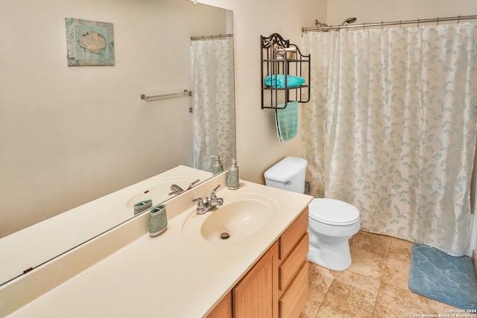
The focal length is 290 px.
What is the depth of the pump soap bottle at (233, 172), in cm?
173.3
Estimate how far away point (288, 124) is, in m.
2.281
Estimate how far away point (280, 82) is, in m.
2.070
